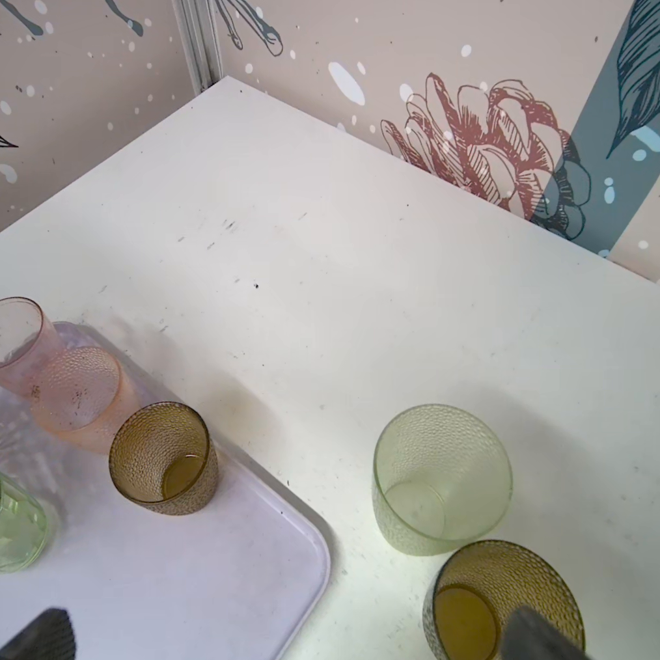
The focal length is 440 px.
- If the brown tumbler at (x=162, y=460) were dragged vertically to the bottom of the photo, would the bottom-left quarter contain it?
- yes
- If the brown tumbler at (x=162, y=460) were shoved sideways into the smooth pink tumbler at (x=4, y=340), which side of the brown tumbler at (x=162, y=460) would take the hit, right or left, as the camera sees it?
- left
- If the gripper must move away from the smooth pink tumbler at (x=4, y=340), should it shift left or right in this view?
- right
